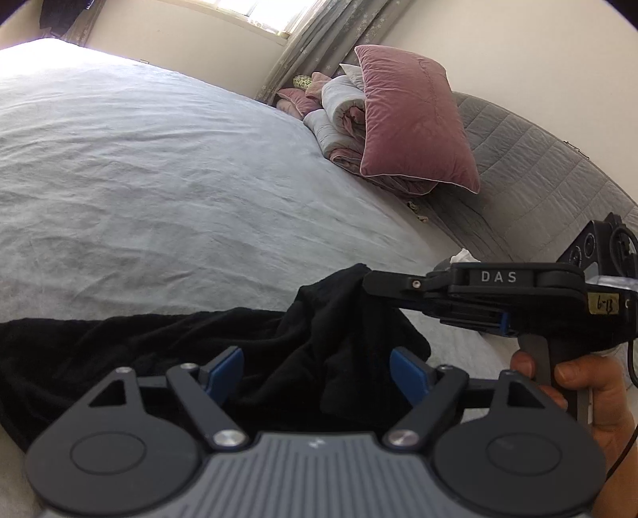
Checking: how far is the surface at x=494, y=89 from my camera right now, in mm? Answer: ~1096mm
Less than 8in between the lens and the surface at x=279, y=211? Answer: No
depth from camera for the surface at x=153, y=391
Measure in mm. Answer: ~80mm
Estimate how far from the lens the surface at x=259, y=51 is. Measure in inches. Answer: ~70.4in
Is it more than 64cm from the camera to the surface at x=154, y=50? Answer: Yes
